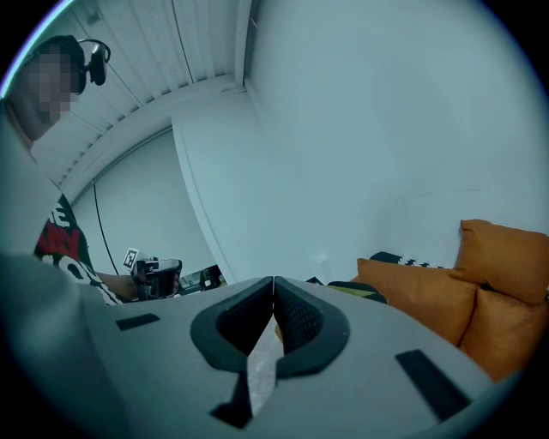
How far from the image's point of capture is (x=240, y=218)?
1.35 m

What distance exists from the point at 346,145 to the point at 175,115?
73.18 inches

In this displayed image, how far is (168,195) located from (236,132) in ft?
3.50

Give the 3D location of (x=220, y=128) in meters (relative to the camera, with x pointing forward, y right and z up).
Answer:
(1.241, -0.627, 1.013)

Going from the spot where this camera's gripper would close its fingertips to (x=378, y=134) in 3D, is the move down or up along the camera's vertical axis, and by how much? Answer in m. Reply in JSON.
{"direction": "up", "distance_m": 0.419}

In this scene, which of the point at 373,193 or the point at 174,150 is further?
the point at 174,150

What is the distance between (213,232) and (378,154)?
146.0 cm

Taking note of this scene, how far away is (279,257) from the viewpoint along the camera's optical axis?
1467mm

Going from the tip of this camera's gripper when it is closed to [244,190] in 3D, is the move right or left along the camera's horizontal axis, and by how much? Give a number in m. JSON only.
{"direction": "left", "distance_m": 0.324}

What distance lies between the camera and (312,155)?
918 mm

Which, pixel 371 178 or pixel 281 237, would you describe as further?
pixel 281 237

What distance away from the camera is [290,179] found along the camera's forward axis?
1.31 meters

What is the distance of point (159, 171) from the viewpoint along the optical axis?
121.2 cm

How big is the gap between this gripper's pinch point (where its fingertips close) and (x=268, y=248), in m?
1.36

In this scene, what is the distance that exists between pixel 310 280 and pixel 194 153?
2.08 m

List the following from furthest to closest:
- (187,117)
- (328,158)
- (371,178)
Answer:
(187,117) → (328,158) → (371,178)

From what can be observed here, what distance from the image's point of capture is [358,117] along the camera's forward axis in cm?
46.5

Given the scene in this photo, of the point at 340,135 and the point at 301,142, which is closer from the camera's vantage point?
the point at 340,135

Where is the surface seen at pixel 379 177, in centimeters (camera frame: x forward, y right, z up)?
(51.4, 50.4, 19.0)

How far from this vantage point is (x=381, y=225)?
595mm

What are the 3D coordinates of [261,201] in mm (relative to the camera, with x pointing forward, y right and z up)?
(1390, -152, 174)

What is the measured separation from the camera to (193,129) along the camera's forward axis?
1166mm

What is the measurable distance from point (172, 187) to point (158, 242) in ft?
2.26

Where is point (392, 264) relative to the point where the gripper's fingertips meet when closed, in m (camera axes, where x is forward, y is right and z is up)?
(0.375, 0.576, -0.178)

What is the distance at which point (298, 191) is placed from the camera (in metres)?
1.30

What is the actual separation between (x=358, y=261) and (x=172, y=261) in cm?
81.4

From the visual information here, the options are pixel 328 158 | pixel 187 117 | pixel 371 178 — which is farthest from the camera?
pixel 187 117
